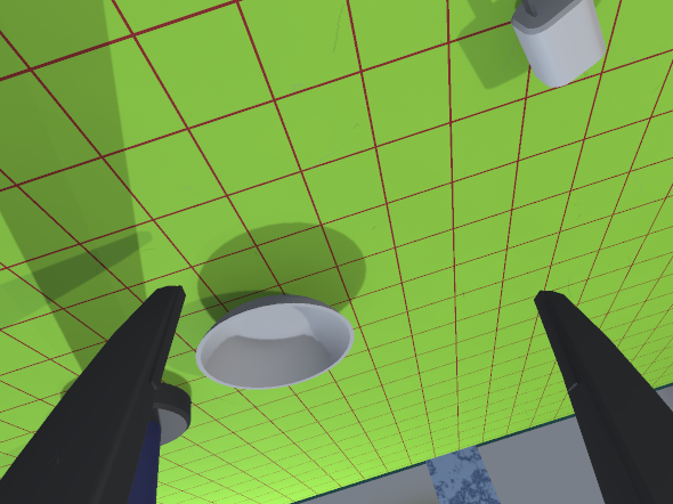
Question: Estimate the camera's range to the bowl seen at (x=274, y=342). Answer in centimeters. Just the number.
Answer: 31.2

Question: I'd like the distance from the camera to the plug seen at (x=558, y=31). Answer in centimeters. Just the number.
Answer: 16.0

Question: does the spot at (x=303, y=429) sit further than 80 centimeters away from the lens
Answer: No.

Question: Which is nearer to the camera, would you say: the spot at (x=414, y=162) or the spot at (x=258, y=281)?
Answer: spot at (x=414, y=162)

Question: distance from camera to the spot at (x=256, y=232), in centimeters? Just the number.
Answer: 23.4

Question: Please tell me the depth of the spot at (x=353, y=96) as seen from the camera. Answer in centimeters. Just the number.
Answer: 18.8

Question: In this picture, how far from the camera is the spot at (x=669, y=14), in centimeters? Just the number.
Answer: 19.1

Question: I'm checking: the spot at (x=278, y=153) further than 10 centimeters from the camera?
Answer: Yes.

